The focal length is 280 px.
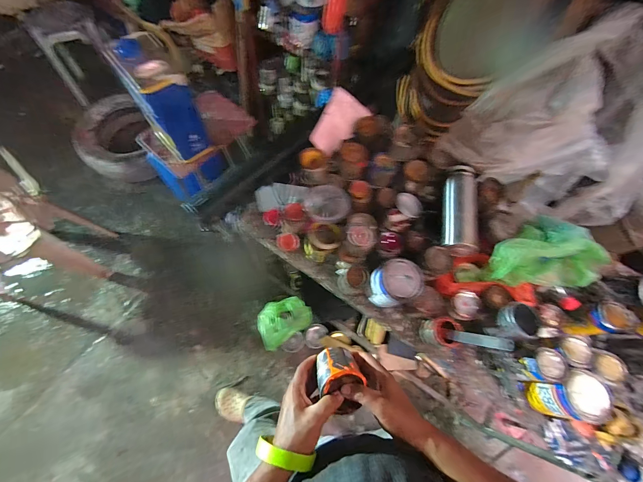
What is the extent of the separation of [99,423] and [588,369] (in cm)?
170.3

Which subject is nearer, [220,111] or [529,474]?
[220,111]

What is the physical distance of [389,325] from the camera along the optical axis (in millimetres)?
750

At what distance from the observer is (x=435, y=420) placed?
1.359 meters

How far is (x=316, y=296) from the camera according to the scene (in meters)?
1.288

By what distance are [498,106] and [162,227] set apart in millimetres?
1677

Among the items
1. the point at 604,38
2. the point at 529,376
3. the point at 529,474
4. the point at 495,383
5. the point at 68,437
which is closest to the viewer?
the point at 529,376

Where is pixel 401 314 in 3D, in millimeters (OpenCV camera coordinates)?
(218, 201, 757)

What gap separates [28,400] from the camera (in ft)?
4.176

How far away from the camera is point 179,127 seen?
2.390 feet

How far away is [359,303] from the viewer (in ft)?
2.488

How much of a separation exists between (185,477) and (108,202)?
1.382 m

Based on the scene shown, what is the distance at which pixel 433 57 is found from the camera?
36.44 inches

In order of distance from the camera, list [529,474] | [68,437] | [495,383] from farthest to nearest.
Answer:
[529,474]
[68,437]
[495,383]

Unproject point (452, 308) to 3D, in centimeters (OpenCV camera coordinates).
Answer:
(33.7, 17.4, 71.4)

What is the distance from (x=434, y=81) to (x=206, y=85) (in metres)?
1.346

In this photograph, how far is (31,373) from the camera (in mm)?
1281

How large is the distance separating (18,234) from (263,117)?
114.5 centimetres

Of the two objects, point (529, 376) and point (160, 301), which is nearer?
point (529, 376)

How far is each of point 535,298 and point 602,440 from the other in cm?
35.6

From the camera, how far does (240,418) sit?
1.161m

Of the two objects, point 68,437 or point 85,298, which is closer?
point 68,437

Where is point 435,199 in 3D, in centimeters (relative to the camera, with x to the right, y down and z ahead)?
(32.2, -11.9, 78.7)
